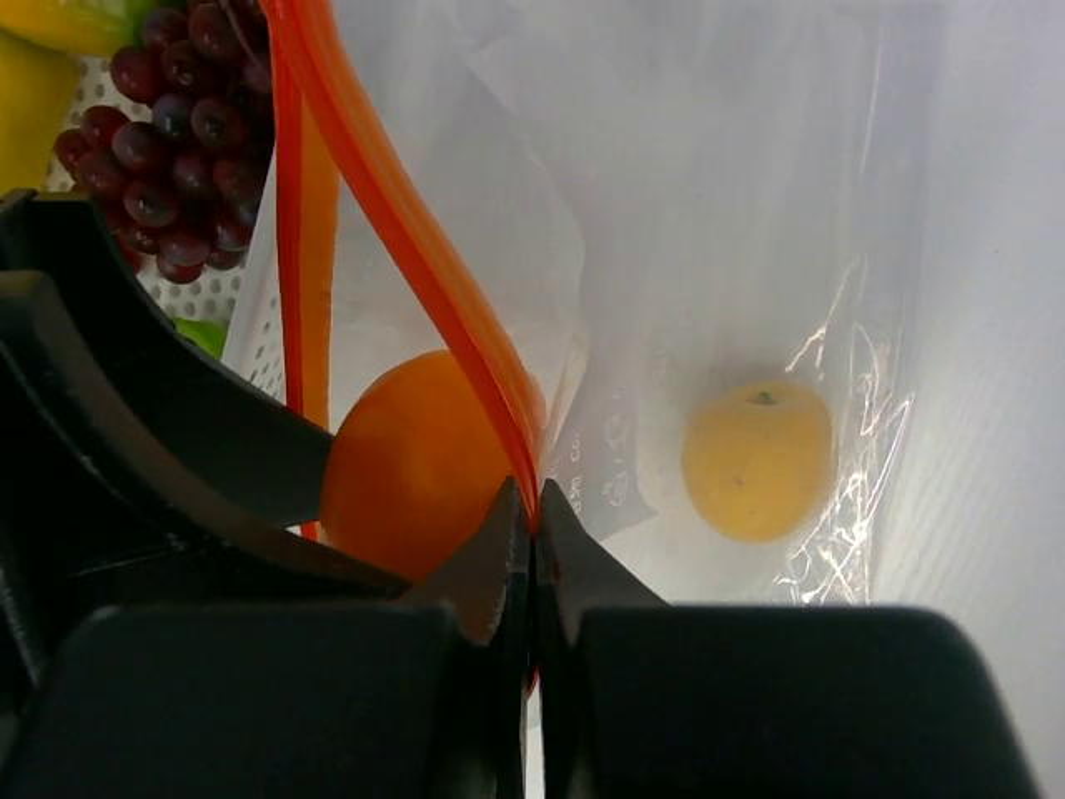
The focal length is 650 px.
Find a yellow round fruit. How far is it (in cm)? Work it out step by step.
Location: (756, 456)
Edge pixels: (683, 461), (831, 461)
Apparent size = 831 - 683 = 148 px
Physical size ≈ 6.2 cm
Depth = focal length · physical size / apparent size = 650 · 6.2 / 148 = 27.2 cm
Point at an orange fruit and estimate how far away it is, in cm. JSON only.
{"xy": [416, 470], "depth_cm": 15.3}
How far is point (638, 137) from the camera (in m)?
0.277
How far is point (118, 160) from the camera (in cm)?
26.4
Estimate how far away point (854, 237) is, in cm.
27.0
